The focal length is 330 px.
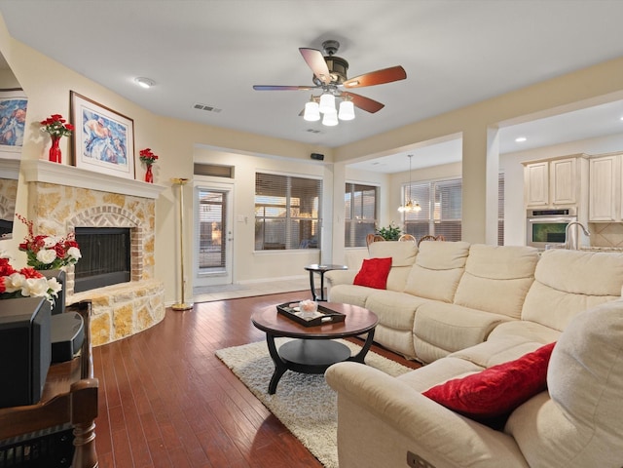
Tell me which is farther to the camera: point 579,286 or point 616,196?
point 616,196

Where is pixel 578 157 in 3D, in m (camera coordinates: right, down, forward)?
(4.20, -1.20, 5.25)

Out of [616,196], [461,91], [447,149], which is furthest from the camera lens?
[447,149]

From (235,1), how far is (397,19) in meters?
1.19

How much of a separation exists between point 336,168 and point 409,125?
6.27ft

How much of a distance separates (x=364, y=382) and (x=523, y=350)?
1210 millimetres

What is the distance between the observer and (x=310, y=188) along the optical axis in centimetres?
805

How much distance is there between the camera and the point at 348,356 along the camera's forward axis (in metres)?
2.62

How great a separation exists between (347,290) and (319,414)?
5.82ft

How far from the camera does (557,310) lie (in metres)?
2.39

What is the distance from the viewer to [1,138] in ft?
8.13

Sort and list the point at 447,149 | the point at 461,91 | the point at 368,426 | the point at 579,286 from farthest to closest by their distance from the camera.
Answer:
the point at 447,149 → the point at 461,91 → the point at 579,286 → the point at 368,426

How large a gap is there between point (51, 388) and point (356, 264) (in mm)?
7946

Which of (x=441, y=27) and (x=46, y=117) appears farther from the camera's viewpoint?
(x=46, y=117)

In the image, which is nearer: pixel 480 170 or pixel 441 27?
pixel 441 27

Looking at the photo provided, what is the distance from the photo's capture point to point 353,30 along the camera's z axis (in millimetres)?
2641

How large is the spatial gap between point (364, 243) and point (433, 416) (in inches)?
331

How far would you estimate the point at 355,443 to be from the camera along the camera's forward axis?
1.35 m

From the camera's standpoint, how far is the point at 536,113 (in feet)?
11.9

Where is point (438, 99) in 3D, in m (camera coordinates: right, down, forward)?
(1.54, -1.62, 4.04)

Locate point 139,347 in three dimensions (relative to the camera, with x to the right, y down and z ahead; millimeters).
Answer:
(-1713, 1131, 3328)

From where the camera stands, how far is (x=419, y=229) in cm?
902

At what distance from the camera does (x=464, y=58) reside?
307 cm
